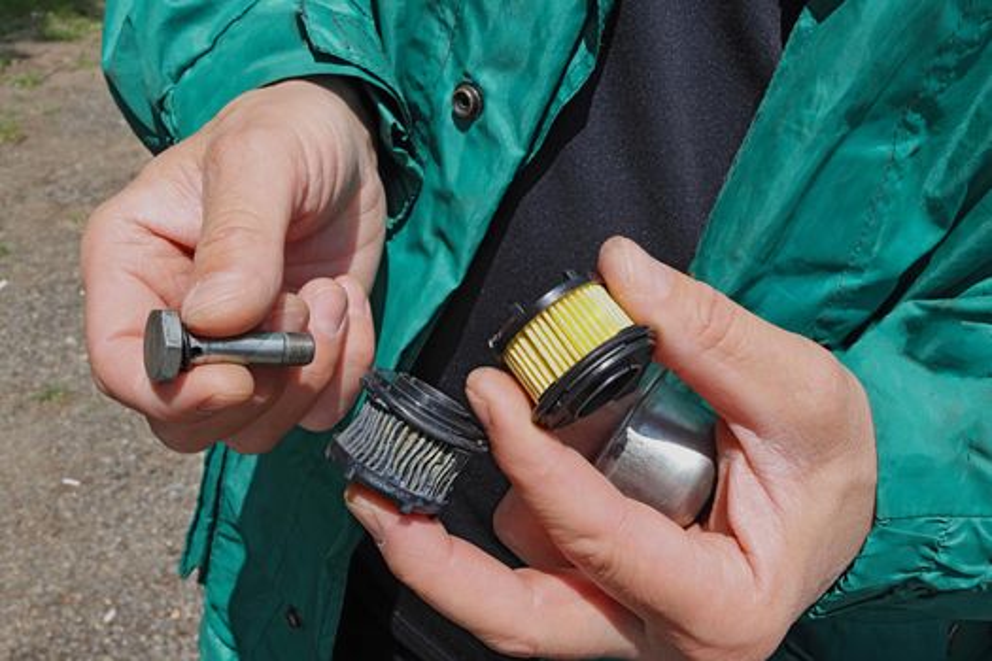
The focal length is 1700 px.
- the yellow pleated filter element @ (x=564, y=337) camera distance: 46.0 centimetres
- the black rubber seal @ (x=596, y=378) camera depth: 45.3 centimetres
- depth to the shiny metal cylinder @ (x=664, y=454): 48.5 centimetres
- the bolt @ (x=216, y=350) depth value: 47.4 centimetres
